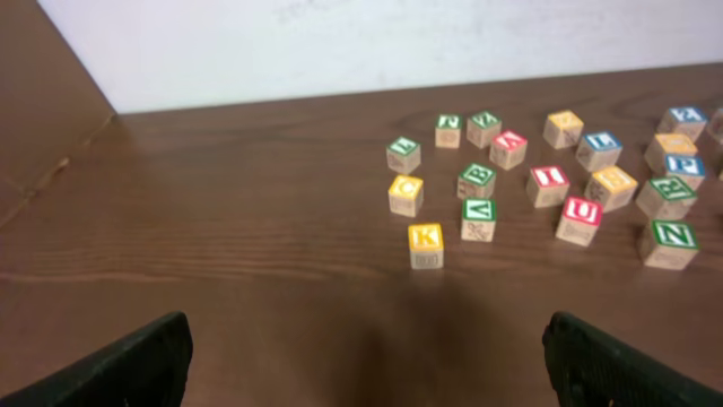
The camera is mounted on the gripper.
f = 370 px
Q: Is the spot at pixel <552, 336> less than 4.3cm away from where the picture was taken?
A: No
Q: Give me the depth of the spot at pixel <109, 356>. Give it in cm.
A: 7.2
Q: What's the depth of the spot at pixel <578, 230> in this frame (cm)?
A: 33.6
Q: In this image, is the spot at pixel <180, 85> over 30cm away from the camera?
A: Yes
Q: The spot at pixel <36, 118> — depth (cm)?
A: 52.8
